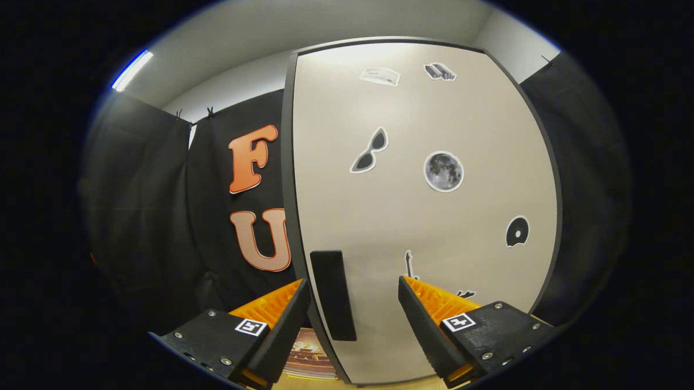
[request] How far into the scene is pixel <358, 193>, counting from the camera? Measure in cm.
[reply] About 19.0 centimeters
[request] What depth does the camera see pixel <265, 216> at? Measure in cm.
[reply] About 71.8 centimeters
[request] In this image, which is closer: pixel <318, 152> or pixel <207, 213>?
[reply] Pixel <318, 152>
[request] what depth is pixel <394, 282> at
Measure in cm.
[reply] About 17.7 centimeters
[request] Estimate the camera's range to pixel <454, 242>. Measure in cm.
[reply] About 17.0 centimeters
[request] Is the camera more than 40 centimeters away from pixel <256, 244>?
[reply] Yes
